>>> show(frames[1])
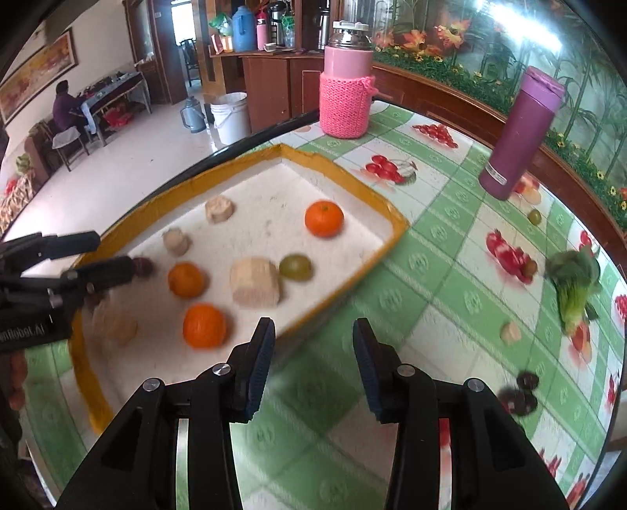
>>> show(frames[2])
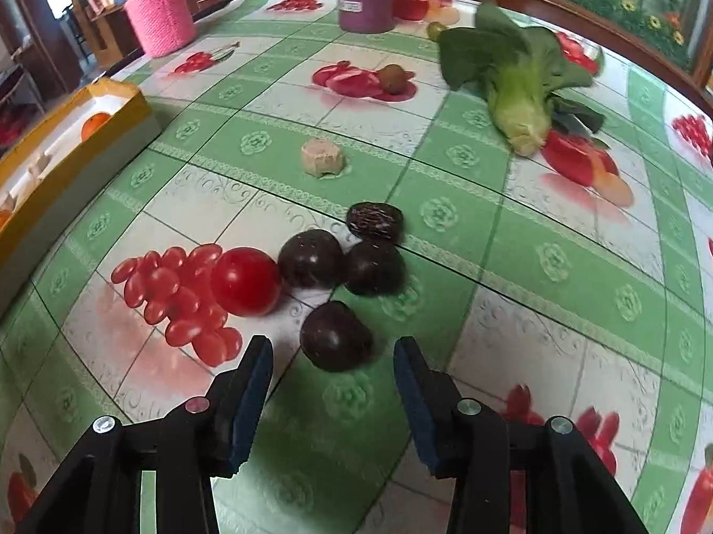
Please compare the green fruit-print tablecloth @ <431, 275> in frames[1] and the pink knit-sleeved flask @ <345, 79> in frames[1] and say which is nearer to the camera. Between the green fruit-print tablecloth @ <431, 275> in frames[1] and the pink knit-sleeved flask @ <345, 79> in frames[1], the one that comes first in depth is the green fruit-print tablecloth.
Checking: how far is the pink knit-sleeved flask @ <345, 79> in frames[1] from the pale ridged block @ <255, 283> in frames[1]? The pink knit-sleeved flask @ <345, 79> in frames[1] and the pale ridged block @ <255, 283> in frames[1] sit about 28.2 centimeters from each other.
